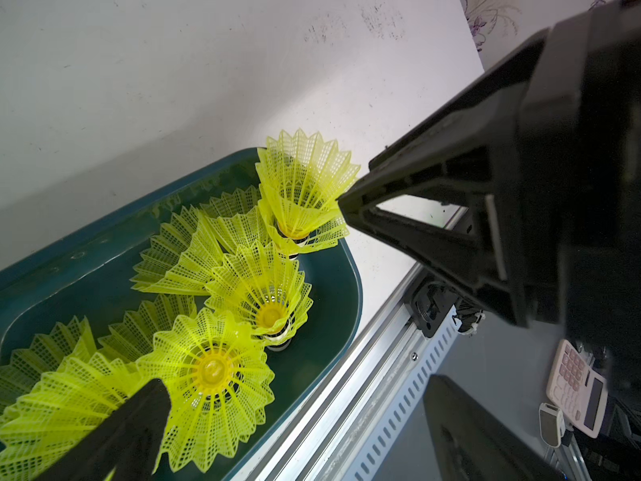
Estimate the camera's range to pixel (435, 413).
9.5 centimetres, roughly.

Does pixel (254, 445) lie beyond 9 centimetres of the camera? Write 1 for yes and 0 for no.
1

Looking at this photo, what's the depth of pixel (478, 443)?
It's roughly 7.5 centimetres from the lens.

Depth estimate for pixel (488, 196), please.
That's 8.4 centimetres.

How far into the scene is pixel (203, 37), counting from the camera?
Close to 21.9 centimetres.

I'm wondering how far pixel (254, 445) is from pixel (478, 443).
That's roughly 15.0 centimetres.

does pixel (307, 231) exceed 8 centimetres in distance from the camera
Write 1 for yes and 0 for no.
1

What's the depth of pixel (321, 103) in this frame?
It's about 28.4 centimetres away.

